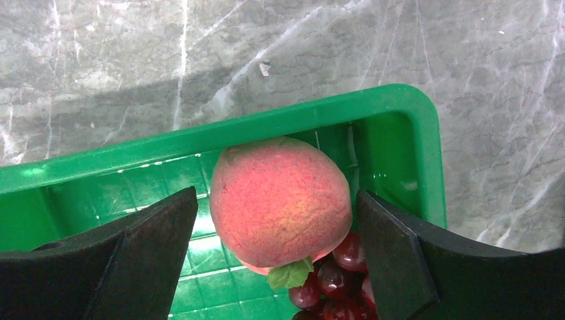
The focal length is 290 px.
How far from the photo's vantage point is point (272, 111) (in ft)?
0.399

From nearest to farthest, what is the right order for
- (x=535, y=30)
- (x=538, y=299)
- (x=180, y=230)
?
1. (x=538, y=299)
2. (x=180, y=230)
3. (x=535, y=30)

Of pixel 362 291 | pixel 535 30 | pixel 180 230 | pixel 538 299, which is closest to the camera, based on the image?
pixel 538 299

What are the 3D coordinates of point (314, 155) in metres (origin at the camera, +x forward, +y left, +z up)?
(0.136, -0.012, 0.002)

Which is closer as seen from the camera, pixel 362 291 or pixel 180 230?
pixel 180 230

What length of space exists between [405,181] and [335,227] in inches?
1.77

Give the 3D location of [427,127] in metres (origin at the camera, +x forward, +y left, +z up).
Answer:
(0.123, -0.059, 0.013)

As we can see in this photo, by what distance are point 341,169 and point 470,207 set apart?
95 millimetres

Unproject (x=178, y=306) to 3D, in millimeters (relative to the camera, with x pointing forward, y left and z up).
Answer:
(209, 79, -108)

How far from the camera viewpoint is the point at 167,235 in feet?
0.368

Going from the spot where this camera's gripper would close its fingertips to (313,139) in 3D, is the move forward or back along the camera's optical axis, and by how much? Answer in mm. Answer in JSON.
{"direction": "forward", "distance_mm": 35}

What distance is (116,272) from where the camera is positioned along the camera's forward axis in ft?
0.260

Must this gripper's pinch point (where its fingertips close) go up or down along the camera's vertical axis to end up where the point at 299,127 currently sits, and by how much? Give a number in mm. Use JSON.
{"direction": "up", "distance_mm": 32}

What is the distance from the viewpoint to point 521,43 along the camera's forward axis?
174 millimetres

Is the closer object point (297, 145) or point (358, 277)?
point (297, 145)

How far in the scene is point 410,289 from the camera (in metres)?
0.084

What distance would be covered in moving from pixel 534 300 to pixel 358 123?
0.467 ft

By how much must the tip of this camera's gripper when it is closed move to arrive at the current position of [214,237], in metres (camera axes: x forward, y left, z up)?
(0.048, 0.045, -0.035)

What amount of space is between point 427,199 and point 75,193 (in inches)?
8.33

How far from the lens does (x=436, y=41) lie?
17.3 cm

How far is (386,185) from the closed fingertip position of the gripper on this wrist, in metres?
0.068

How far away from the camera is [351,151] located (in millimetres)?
186

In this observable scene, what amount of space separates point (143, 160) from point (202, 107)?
6.5 centimetres

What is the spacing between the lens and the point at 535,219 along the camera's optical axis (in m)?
0.200

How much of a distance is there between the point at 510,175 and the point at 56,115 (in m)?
0.299

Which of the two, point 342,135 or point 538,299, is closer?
point 538,299

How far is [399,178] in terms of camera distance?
0.150 meters
